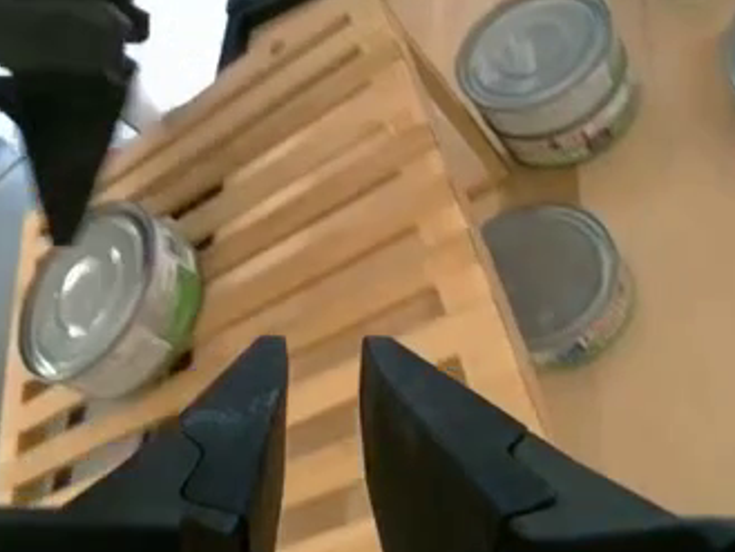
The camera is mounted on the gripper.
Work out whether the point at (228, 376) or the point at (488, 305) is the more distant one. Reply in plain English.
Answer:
Between the point at (228, 376) and the point at (488, 305), the object deeper in the scene is the point at (488, 305).
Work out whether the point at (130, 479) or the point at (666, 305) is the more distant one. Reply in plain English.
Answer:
Between the point at (130, 479) and the point at (666, 305), the object deeper in the scene is the point at (666, 305).
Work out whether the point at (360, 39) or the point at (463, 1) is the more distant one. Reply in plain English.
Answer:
Between the point at (360, 39) and the point at (463, 1), the object deeper in the scene is the point at (463, 1).
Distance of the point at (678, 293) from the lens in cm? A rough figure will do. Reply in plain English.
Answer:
The camera sees the point at (678, 293) at a depth of 38cm.
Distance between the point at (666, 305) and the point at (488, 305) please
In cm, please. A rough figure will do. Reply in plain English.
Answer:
The distance of the point at (666, 305) from the point at (488, 305) is about 18cm.
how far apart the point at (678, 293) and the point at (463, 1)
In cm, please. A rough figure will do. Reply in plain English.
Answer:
The point at (678, 293) and the point at (463, 1) are 28cm apart.
